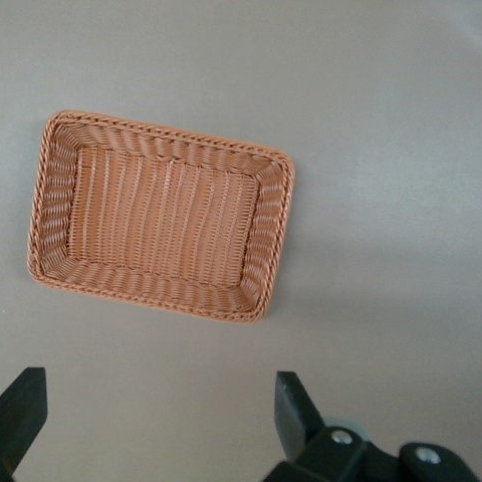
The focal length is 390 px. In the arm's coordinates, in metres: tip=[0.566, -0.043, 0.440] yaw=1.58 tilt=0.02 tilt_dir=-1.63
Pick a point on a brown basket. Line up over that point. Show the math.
Brown basket: at (164, 130)
Going straight down, the gripper lands at: (184, 261)
Offset right in the picture ≈ -0.022 m
Offset up in the picture ≈ 0.185 m
Picture right, in the arm's axes = (cos(yaw), sin(yaw)) = (cos(1.58), sin(1.58)) = (-0.009, 1.000)
Picture up, in the arm's axes = (-sin(yaw), cos(yaw)) = (-1.000, -0.009)
Move = offset right * picture right + offset up * picture up = -0.022 * (-0.009, 1.000) + 0.185 * (-1.000, -0.009) = (-0.185, -0.024) m
Goal = tip + move = (0.566, -0.043) + (-0.185, -0.024) = (0.381, -0.067) m
Distance to move = sqrt((-0.185)^2 + (-0.024)^2) = 0.187 m
Lined up to begin with (within 0.02 m)? 0.187 >= 0.02, so no
